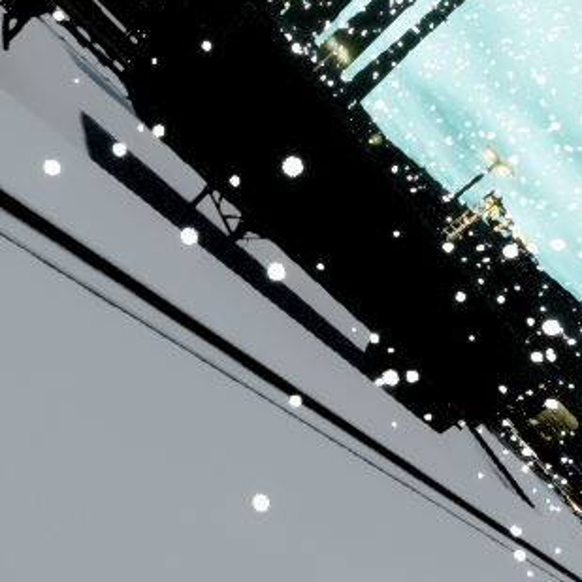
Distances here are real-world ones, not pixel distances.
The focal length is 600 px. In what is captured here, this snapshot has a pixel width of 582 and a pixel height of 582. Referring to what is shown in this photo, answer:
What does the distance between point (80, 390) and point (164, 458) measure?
1.04 m

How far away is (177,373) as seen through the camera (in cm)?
704

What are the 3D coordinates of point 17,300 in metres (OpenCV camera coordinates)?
(-2.50, 0.08, 5.22)

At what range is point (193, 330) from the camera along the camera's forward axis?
319 inches

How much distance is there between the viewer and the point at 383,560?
28.0ft

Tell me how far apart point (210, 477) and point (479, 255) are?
59444mm

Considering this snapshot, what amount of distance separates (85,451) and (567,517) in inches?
1541

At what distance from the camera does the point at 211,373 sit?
26.0 ft

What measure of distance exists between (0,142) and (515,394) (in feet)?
58.6

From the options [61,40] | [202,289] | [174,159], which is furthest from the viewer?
[174,159]

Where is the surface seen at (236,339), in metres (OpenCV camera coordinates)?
(-0.84, 0.68, 8.70)

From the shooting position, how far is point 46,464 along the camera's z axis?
13.7 ft

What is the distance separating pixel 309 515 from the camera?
751 cm

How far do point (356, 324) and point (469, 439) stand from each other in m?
8.75

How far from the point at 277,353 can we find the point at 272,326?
39.3 inches

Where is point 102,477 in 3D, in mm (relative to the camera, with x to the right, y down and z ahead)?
(-1487, 1439, 4624)

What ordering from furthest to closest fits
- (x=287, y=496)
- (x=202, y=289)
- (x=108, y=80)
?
(x=108, y=80) > (x=202, y=289) > (x=287, y=496)

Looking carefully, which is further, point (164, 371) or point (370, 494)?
point (370, 494)

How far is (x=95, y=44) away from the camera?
16.8 metres

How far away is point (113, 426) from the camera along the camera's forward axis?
17.1 ft

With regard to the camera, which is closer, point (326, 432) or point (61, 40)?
point (326, 432)

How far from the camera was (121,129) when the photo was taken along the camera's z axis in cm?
1430

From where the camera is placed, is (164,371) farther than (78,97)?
No
